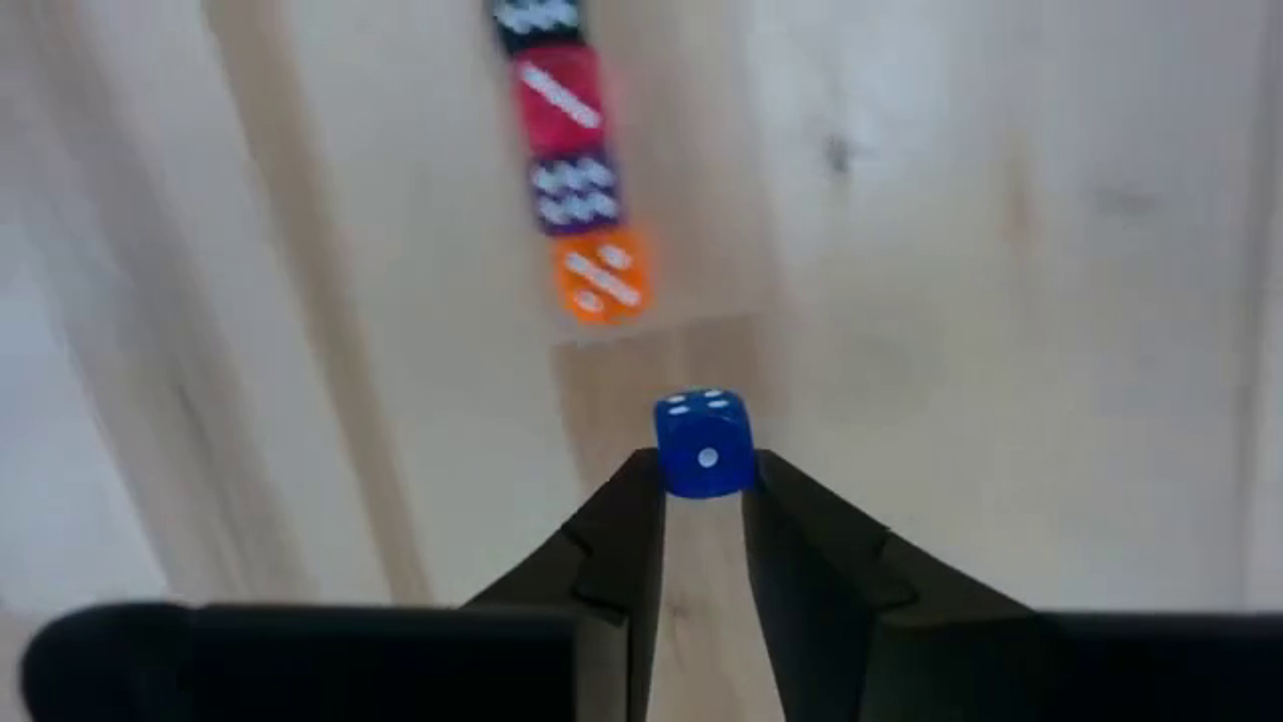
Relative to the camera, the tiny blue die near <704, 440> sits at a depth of 9.8 centimetres.
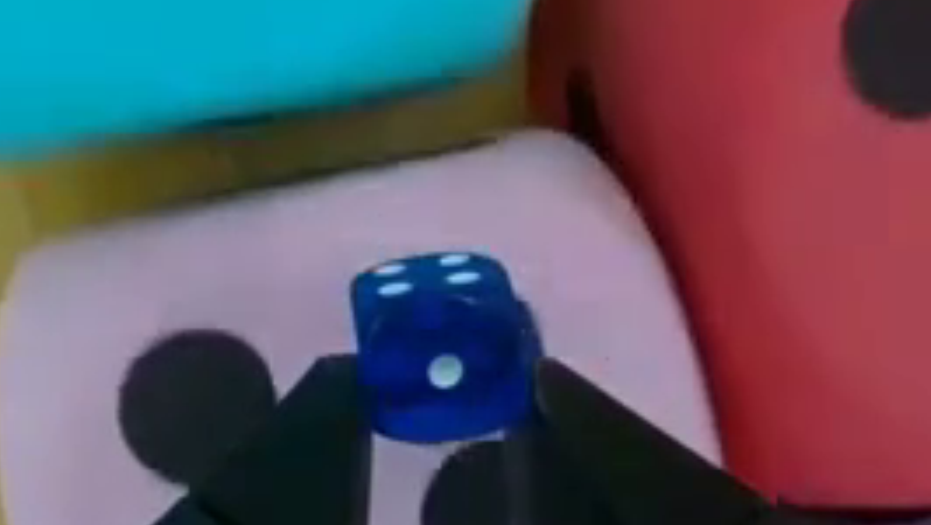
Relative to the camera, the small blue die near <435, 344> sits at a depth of 9.9 centimetres.
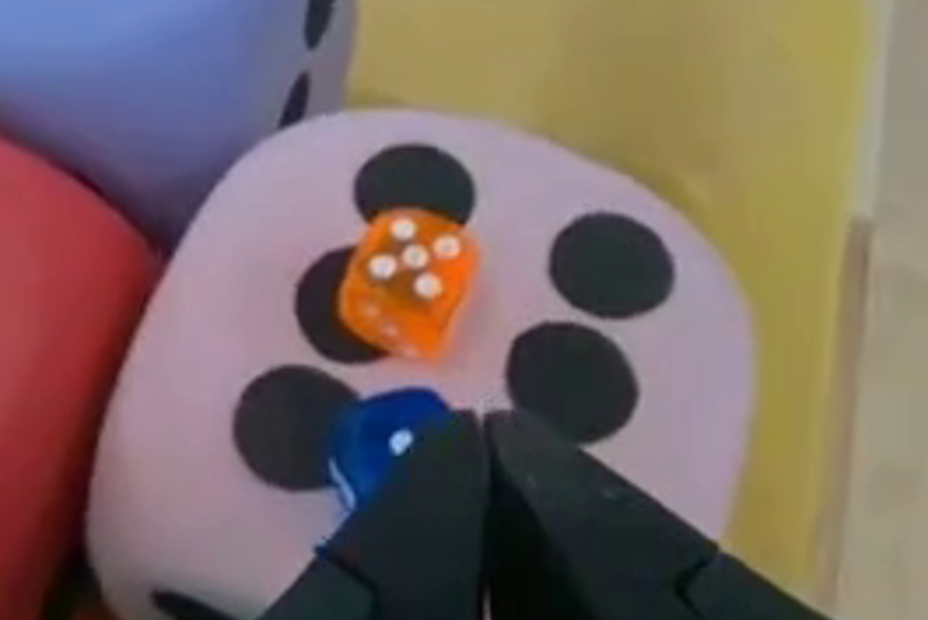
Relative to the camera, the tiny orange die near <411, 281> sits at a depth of 13.7 centimetres.
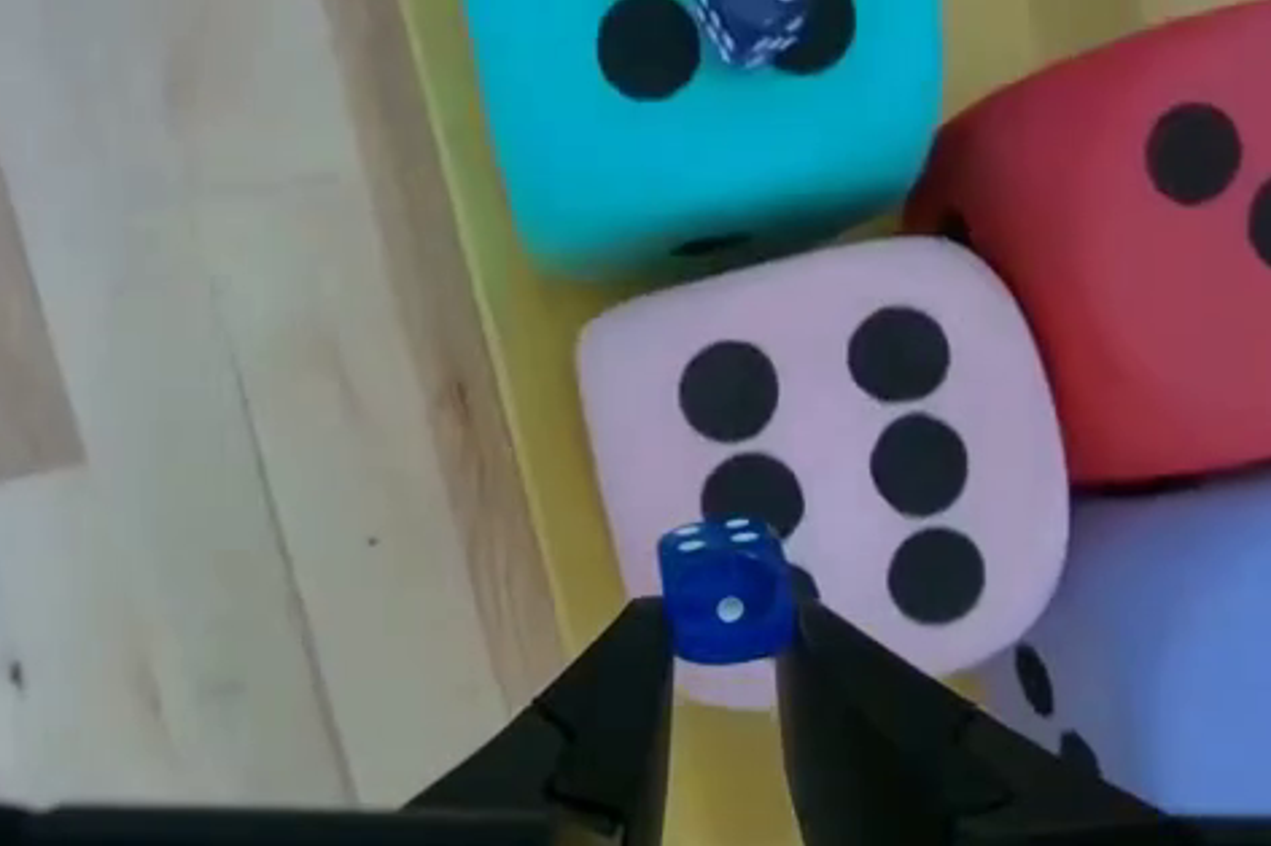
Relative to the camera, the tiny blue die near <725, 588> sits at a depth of 10.0 centimetres.
